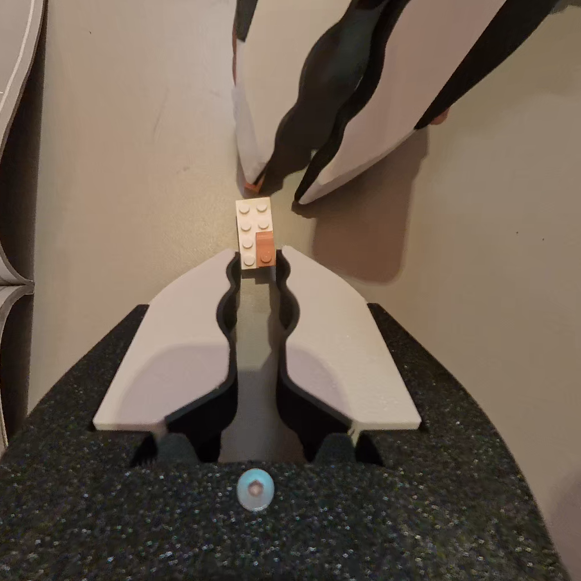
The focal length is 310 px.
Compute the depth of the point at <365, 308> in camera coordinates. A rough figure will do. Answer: 0.10 m
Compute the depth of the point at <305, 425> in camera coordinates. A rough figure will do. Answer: 0.07 m
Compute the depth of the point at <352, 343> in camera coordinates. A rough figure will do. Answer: 0.08 m
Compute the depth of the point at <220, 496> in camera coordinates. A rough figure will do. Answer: 0.05 m
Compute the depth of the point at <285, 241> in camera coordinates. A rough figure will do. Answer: 0.16 m
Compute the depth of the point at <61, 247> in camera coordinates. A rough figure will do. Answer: 0.14 m
